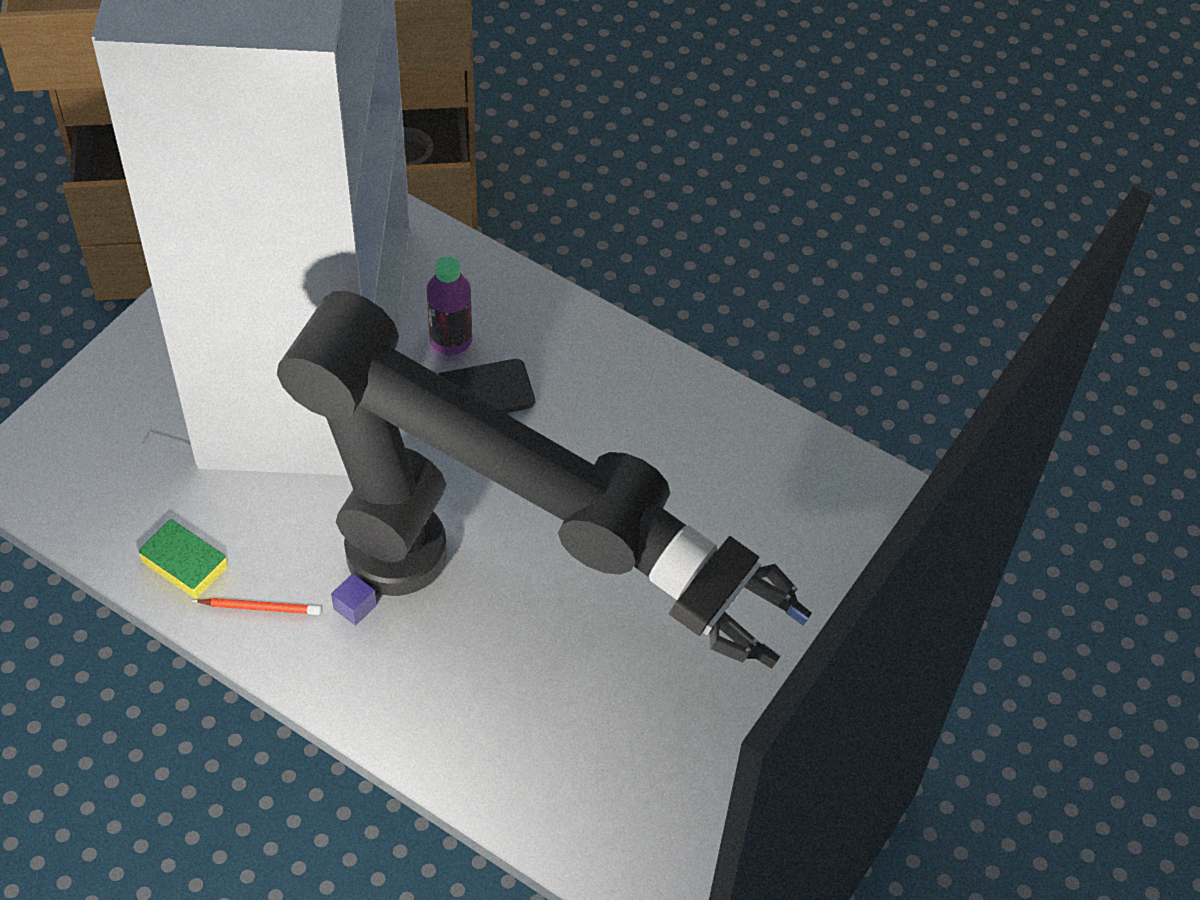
Prompt: How far away from the viewer does the spot at pixel <522, 395> sit? Tell me briefly.
Response: 2.3 metres.

Prompt: how far is the bottle at <449, 308> from the sponge at <183, 558> in real life
Tell me briefly.
Response: Close to 0.4 metres.

Prompt: Distance of the sponge at <183, 558> from the lens? Tell me briefly.
Response: Estimated at 2.2 metres.

Prompt: Where along the depth axis is the pen at <261, 606>, counting from the camera? Tell me briefly.
Response: Roughly 2.2 metres.

Prompt: i need the depth for the spot at pixel <397, 241>
Tell me briefly.
Response: Close to 2.5 metres.

Prompt: From the camera, how far is the block at <353, 599>? Answer in a sentence.
Response: It's about 2.1 metres away.

Prompt: Can you tell how far the bottle at <449, 308> is from the camera? Tell me briefly.
Response: About 2.3 metres from the camera.

